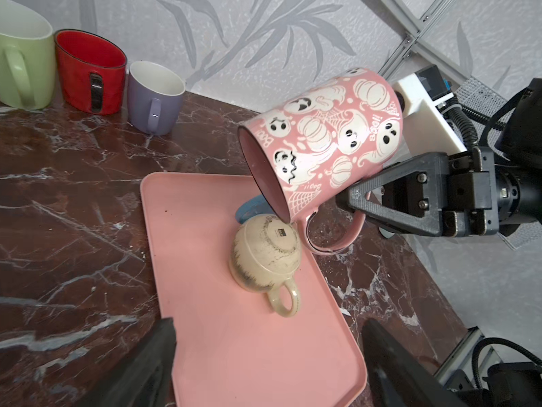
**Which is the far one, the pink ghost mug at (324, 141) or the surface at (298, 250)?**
surface at (298, 250)

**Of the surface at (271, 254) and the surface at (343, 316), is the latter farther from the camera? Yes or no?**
yes

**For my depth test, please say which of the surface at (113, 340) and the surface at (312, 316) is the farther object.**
surface at (312, 316)

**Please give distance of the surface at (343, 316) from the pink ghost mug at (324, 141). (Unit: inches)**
13

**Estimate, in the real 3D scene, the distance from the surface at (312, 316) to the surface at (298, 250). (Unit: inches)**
5

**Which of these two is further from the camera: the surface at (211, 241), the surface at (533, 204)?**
surface at (211, 241)

